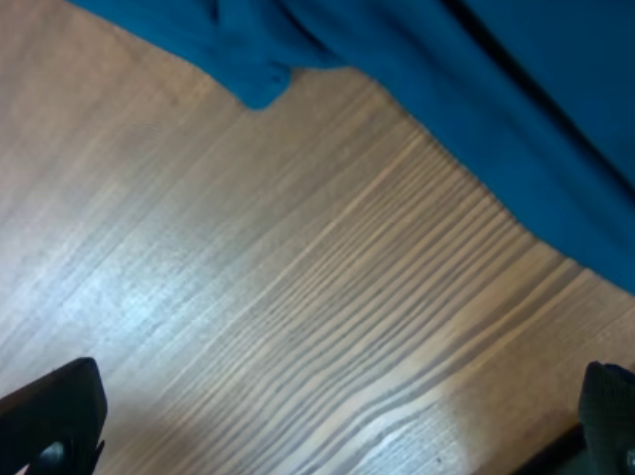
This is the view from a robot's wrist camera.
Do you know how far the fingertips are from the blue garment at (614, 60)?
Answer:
approximately 25.0 cm
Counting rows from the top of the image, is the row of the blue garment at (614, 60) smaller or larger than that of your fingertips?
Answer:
smaller
